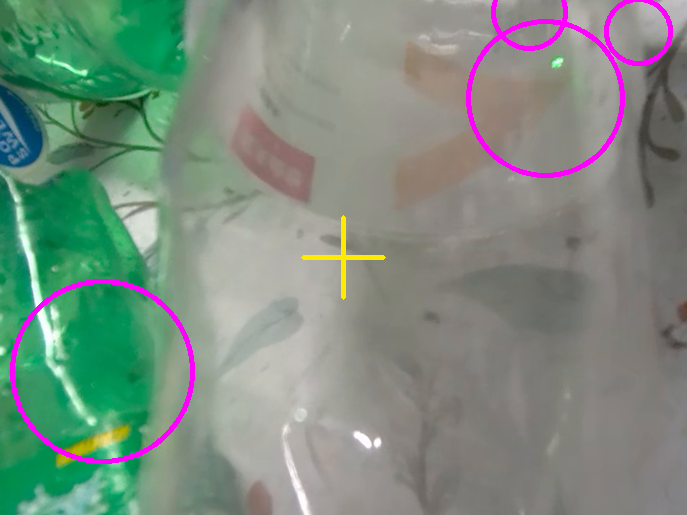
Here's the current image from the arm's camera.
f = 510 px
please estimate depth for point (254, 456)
Roughly 10.8 centimeters from the viewpoint.

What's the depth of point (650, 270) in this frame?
About 8.0 centimeters.

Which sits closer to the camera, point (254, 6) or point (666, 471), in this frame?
Point (666, 471) is closer to the camera.

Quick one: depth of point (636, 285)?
Looks like 8.0 centimeters.

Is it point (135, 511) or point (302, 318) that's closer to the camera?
Should be point (135, 511).

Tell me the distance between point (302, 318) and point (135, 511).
About 4.6 centimeters, straight-line.

